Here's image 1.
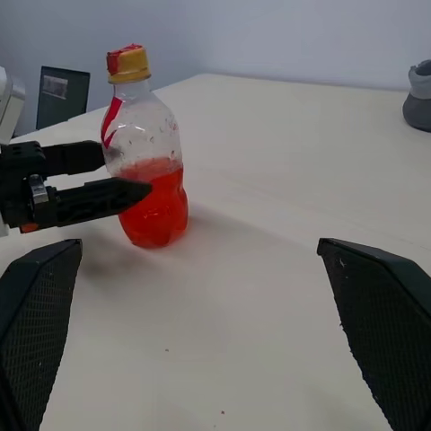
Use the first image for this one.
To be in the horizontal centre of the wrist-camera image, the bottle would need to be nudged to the right.
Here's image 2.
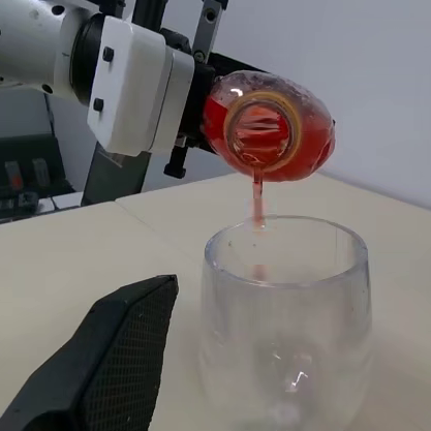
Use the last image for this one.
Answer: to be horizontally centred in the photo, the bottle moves left.
